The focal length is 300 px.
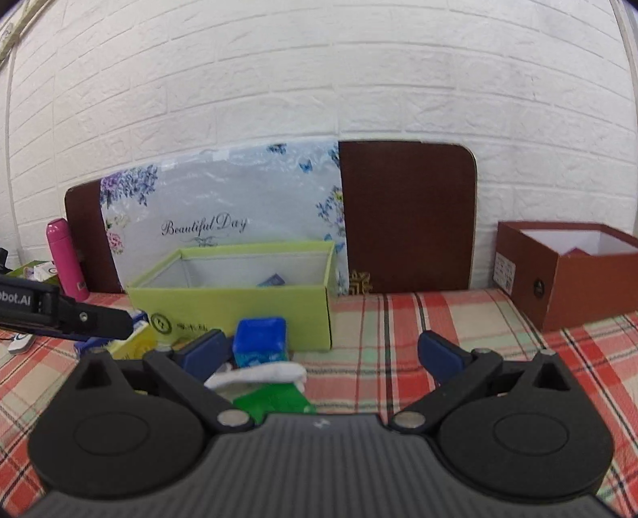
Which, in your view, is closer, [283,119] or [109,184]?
[283,119]

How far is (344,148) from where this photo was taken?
1.363 ft

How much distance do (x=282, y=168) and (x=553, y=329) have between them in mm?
446

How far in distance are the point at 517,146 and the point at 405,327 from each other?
35.1cm

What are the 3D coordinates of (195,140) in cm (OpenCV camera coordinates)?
(-21.0, -20.1, 45.4)

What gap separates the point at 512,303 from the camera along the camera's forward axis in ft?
1.23

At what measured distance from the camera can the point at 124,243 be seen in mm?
505

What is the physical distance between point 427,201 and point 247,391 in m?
0.35

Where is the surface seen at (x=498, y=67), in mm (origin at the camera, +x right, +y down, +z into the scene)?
(295, -315, 352)

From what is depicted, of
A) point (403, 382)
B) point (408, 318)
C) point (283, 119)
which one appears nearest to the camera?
point (403, 382)

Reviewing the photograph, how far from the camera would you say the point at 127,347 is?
270 millimetres

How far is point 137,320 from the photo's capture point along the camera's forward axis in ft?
1.00

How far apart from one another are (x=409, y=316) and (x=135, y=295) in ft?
1.23

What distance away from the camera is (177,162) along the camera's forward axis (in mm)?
449

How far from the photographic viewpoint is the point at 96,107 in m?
0.44

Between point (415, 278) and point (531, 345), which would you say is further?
point (415, 278)

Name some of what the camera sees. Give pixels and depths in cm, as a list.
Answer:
- pink bottle [65, 260]: 48.7 cm
- white brick wall [320, 78]: 40.2 cm
- open brown box [570, 275]: 26.7 cm

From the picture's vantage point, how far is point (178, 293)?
334 millimetres
